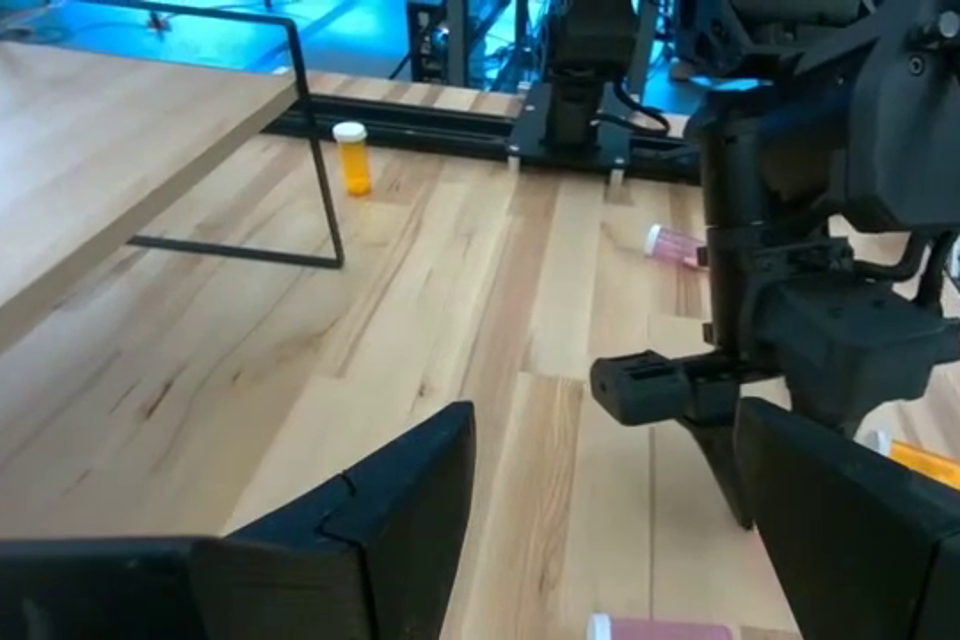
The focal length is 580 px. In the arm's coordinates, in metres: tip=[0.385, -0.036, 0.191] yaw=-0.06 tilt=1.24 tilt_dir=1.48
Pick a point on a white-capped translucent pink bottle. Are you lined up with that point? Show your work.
White-capped translucent pink bottle: pixel (671, 246)
Going straight down, the gripper lands: below the picture
Gap right in the picture ≈ 0.105 m
Gap up in the picture ≈ 0.351 m
Picture right, in the arm's axes = (cos(yaw), sin(yaw)) = (cos(-0.06), sin(-0.06)) = (0.998, -0.060)
Picture up, in the arm's axes = (-sin(yaw), cos(yaw)) = (0.060, 0.998)
Move = gap right * picture right + gap up * picture up = 0.105 * (0.998, -0.060) + 0.351 * (0.060, 0.998) = (0.126, 0.344) m
Target = tip + move = (0.385, -0.036) + (0.126, 0.344) = (0.511, 0.308) m
Distance to move = sqrt(0.126^2 + 0.344^2) = 0.366 m
Lined up (within 0.02 m)? 0.366 >= 0.02, so no
